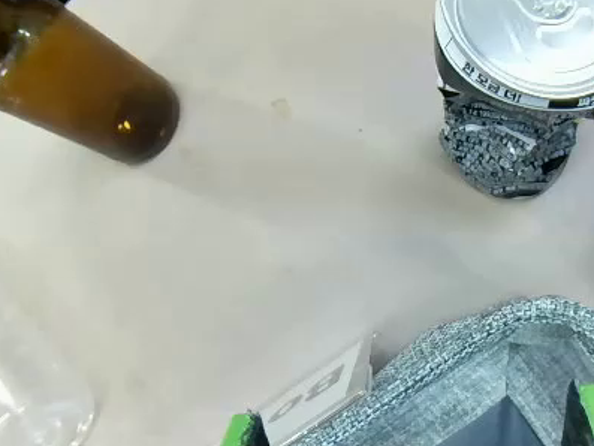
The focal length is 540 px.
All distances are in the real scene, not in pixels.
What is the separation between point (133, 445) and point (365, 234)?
16.3 centimetres

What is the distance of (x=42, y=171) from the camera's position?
30.8cm

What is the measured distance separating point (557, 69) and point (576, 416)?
0.083m

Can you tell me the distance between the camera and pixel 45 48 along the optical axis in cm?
20.1

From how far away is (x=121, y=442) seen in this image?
0.264 metres

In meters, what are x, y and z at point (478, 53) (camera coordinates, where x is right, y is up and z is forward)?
(0.042, 0.041, 0.119)

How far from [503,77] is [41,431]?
30.2cm

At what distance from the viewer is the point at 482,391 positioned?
0.680 ft

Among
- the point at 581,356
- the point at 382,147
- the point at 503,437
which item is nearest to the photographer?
the point at 581,356

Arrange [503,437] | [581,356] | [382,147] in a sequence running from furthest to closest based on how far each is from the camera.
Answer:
1. [382,147]
2. [503,437]
3. [581,356]

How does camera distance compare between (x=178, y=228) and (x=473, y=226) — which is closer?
(x=473, y=226)

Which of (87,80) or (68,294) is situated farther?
(68,294)

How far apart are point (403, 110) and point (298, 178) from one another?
6.0 centimetres

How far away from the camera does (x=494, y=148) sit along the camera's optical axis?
0.585 ft

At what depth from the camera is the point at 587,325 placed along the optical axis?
0.139 metres

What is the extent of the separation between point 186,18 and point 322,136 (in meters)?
0.115

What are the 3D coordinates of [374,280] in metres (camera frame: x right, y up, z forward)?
(0.035, -0.026, 0.243)

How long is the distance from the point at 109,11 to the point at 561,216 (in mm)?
287

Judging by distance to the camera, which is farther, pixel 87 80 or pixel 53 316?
pixel 53 316

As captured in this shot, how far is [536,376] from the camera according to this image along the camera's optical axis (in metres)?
0.198

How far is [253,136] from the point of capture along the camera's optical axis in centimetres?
27.1

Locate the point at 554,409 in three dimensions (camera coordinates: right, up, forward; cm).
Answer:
(10.5, -7.4, 19.4)

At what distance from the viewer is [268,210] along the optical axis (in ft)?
0.860
